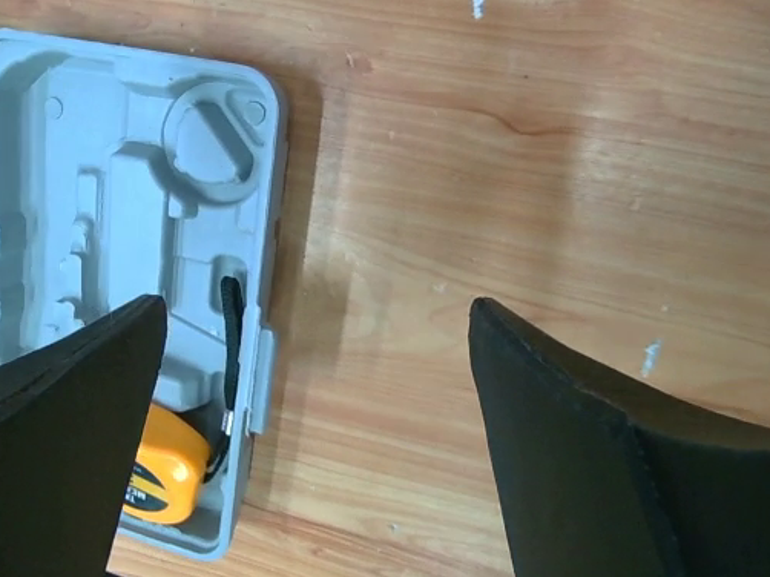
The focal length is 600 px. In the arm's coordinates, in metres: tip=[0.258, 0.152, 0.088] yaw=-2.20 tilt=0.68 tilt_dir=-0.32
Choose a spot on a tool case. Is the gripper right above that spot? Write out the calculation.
Tool case: at (115, 171)
Spot straight below the gripper: (373, 243)
Offset right in the picture ≈ -0.095 m
Offset up in the picture ≈ 0.027 m
Picture right, in the arm's axes = (cos(yaw), sin(yaw)) = (cos(-2.20), sin(-2.20)) = (-0.589, -0.808)
Picture up, in the arm's axes = (-sin(yaw), cos(yaw)) = (0.808, -0.589)
Move = offset right · picture right + offset up · picture up = -0.095 · (-0.589, -0.808) + 0.027 · (0.808, -0.589) = (0.078, 0.061) m
Target = tip + move = (0.258, 0.152) + (0.078, 0.061) = (0.336, 0.213) m
Distance to move = √(0.078² + 0.061²) = 0.099 m
Lined up (within 0.02 m)? 0.099 ≥ 0.02, so no
